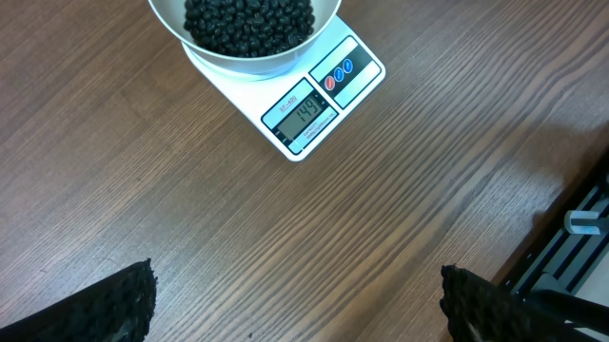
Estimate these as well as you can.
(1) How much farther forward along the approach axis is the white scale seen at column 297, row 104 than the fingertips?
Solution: Approx. 25.5 centimetres
